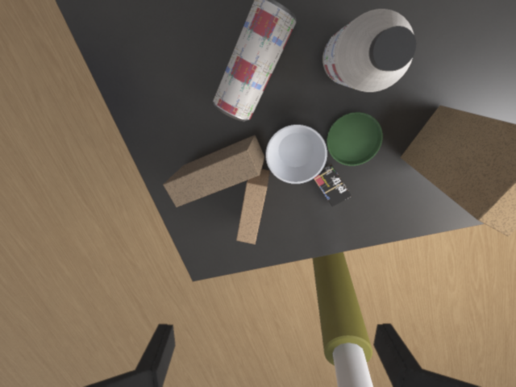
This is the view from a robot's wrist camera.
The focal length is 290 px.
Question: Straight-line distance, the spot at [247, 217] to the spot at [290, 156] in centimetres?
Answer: 11

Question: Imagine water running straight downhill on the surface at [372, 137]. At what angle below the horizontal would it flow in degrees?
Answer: 0

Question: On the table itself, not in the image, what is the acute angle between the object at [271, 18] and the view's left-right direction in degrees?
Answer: 64

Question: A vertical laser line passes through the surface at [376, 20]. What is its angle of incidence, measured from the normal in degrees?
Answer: 59

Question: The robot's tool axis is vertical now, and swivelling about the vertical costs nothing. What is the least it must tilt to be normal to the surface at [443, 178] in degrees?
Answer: 90

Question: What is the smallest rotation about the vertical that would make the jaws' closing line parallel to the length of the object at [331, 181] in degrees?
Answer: 54

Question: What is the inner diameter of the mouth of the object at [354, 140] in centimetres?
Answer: 7

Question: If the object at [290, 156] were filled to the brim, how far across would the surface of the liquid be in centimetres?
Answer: 8

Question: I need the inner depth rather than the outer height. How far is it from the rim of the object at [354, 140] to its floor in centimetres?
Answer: 1

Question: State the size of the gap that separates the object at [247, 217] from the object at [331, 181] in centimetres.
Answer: 6

